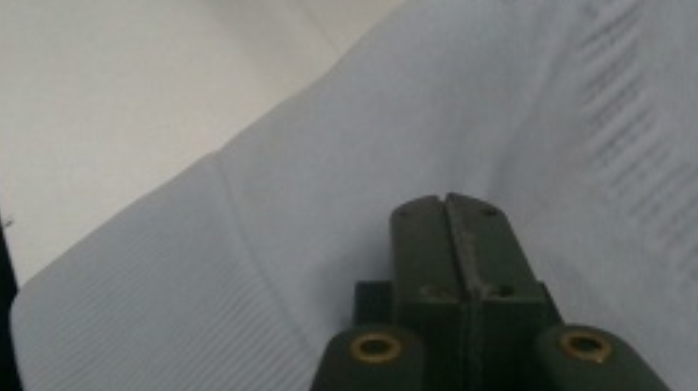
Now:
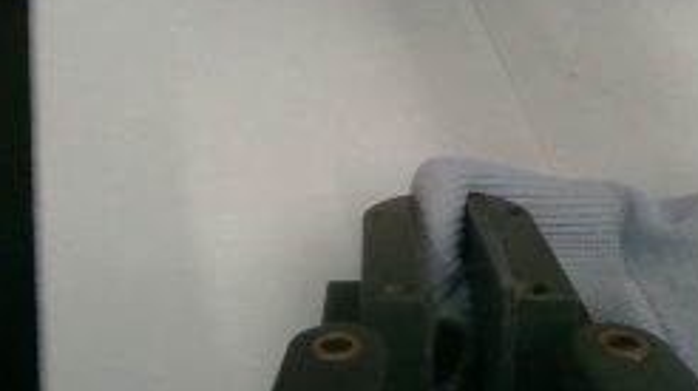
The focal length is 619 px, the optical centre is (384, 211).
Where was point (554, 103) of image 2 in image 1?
out of view
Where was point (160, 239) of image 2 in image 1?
[55, 129]
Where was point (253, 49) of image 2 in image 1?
[99, 7]
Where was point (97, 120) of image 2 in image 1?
[3, 75]
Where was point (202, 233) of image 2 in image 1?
[81, 119]
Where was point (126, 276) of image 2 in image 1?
[37, 154]
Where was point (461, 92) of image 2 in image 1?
out of view
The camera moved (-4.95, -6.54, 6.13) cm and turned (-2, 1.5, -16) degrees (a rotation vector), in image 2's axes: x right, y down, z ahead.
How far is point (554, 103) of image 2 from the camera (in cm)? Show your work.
In image 1: out of view, so can't triangulate
Depth ≈ 14.9 cm
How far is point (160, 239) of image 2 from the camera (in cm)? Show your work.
In image 1: (55, 129)
Lens distortion: small
Without the rotation = (55, 129) rotated by (2, -1.5, 16) degrees = (71, 14)
Parallax in y = 14 - 239 = -225 px
Pixels from centre = 14 - 211 = -197 px
Depth = (focal length · move down - pixels from centre · move ahead) / parallax = (619 · (-6.54) - (-197) · 6.13) / (-225) = (-4048.26 - (-1207.61)) / (-225) = -2840.65 / (-225) = 12.6 cm
